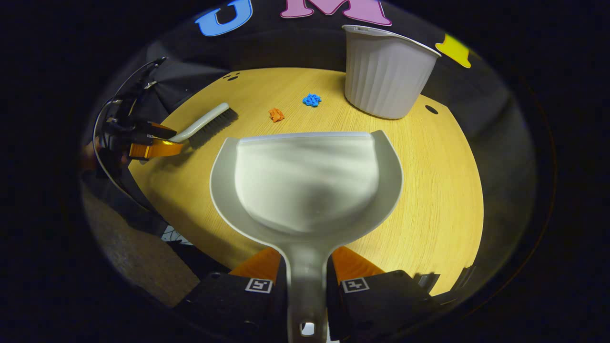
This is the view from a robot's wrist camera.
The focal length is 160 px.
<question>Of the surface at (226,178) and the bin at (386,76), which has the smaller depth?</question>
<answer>the surface at (226,178)</answer>
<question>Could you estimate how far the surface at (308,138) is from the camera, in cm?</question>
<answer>17.7 centimeters</answer>
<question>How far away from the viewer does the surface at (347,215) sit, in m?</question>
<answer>0.155 meters</answer>
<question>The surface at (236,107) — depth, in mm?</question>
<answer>361 millimeters</answer>
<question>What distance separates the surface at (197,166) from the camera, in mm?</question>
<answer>271 millimeters</answer>
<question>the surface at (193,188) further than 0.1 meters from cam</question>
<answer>yep</answer>
